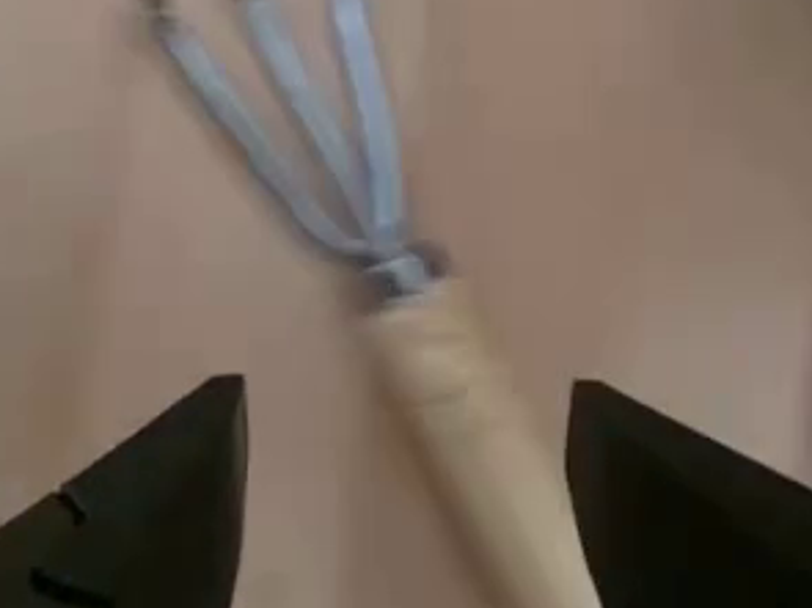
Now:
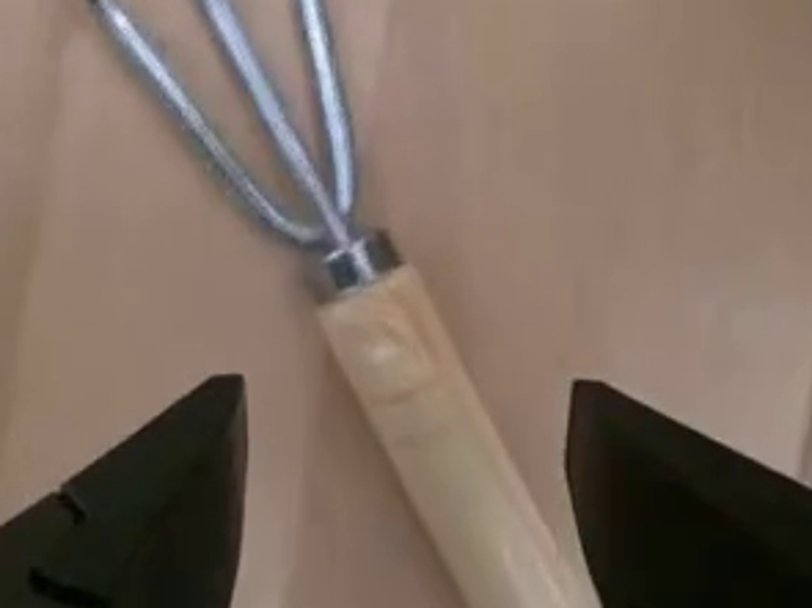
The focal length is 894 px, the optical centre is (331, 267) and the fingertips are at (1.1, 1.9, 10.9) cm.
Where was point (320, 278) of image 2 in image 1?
[365, 288]
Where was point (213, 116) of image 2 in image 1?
[267, 140]
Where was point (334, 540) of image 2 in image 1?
[378, 534]
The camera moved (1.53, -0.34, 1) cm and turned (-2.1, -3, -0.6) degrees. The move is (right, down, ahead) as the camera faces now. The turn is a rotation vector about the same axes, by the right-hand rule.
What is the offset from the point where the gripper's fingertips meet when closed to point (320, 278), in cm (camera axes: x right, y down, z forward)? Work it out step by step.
Same point in image 1: (365, 288)
Lens distortion: small
With the camera's turn undone = (365, 288) rotated by (2.1, 3, 0.6) degrees = (412, 256)
Shift in x = 412 − 320 = 92 px
Pixels from centre = 412 − 331 = 81 px
Depth = (focal length × move right − pixels from centre × move ahead) / shift = (894 × 1.53 − 81 × 1) / 92 = (1367.82 − 81) / 92 = 1286.82 / 92 = 14.0 cm
Right of the camera = (x − centre x) × depth / focal length = (320 − 331) × 14.0 / 894 = -0.2 cm
Down from the camera = (y − centre y) × depth / focal length = (278 − 267) × 14.0 / 894 = 0.2 cm
From the fingertips = (right, down, depth) − fingertips = (-0.2, 0.2, 14.0) − (1.1, 1.9, 10.9) = (-1.3, -1.7, 3.1) cm
Is that point where the fingertips would close? no
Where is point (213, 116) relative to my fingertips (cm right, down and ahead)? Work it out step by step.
Same point in image 1: (267, 140)
Lens distortion: small
With the camera's turn undone = (267, 140) rotated by (2.1, 3, 0.6) degrees = (315, 106)
Shift in x = 315 − 213 = 102 px
Pixels from centre = 315 − 331 = -16 px
Depth = (focal length × move right − pixels from centre × move ahead) / shift = (894 × 1.53 − (-16) × 1) / 102 = (1367.82 − (-16)) / 102 = 1383.82 / 102 = 13.6 cm
Right of the camera = (x − centre x) × depth / focal length = (213 − 331) × 13.6 / 894 = -1.8 cm
Down from the camera = (y − centre y) × depth / focal length = (116 − 267) × 13.6 / 894 = -2.3 cm
From the fingertips = (right, down, depth) − fingertips = (-1.8, -2.3, 13.6) − (1.1, 1.9, 10.9) = (-2.9, -4.2, 2.7) cm
Is that point where the fingertips would close? no
